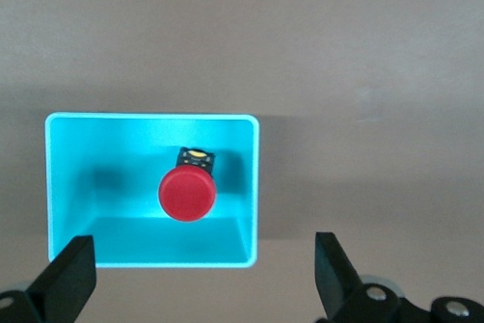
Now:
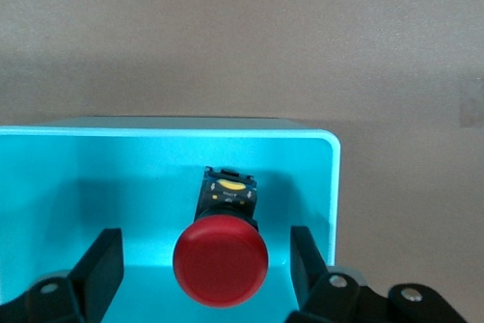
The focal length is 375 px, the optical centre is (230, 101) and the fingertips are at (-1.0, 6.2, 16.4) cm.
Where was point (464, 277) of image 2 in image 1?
[360, 224]
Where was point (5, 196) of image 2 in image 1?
[56, 160]
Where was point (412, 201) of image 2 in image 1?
[323, 171]
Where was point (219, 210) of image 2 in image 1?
[187, 165]
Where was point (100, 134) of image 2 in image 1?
[115, 117]
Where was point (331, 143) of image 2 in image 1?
[252, 122]
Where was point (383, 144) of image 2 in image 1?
[303, 131]
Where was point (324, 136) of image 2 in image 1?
[248, 118]
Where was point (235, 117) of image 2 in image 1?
[201, 112]
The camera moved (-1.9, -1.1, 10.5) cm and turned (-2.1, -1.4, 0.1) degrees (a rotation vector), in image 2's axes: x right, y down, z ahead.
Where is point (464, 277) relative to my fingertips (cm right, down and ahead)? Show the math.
Same point in image 1: (360, 224)
Lens distortion: small
With the camera's turn undone = (360, 224) rotated by (2.1, 1.4, -0.1) degrees = (369, 210)
Parallax in x = 369 − 464 = -95 px
Pixels from centre = 369 − 230 = 139 px
Depth = (focal length × move right − pixels from centre × move ahead) ÷ parallax = (375 × (-1.9) − 139 × 10.5) ÷ (-95) = (-712.5 − 1459.5) ÷ (-95) = -2172 ÷ (-95) = 22.9 cm
Right of the camera ≈ 14.5 cm
Down from the camera ≈ 10.8 cm
Offset = (right, down, depth) − fingertips = (14.5, 10.8, 22.9) − (-1.0, 6.2, 16.4) = (15.5, 4.6, 6.5) cm
Would closing now pinch that exact spot? no
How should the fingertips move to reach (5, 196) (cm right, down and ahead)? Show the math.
Same point in image 1: (56, 160)
Lens distortion: small
With the camera's turn undone = (56, 160) rotated by (2.1, 1.4, -0.1) degrees = (68, 146)
Parallax in x = 68 − 5 = 63 px
Pixels from centre = 68 − 230 = -162 px
Depth = (focal length × move right − pixels from centre × move ahead) ÷ parallax = (375 × (-1.9) − (-162) × 10.5) ÷ 63 = (-712.5 − (-1701)) ÷ 63 = 988.5 ÷ 63 = 15.7 cm
Right of the camera = (x − centre x) × depth ÷ focal length = (5 − 230) × 15.7 ÷ 375 = -9.4 cm
Down from the camera = (y − centre y) × depth ÷ focal length = (196 − 101) × 15.7 ÷ 375 = 4.0 cm
Offset = (right, down, depth) − fingertips = (-9.4, 4.0, 15.7) − (-1.0, 6.2, 16.4) = (-8.4, -2.2, -0.7) cm
Would closing now pinch that exact spot? no
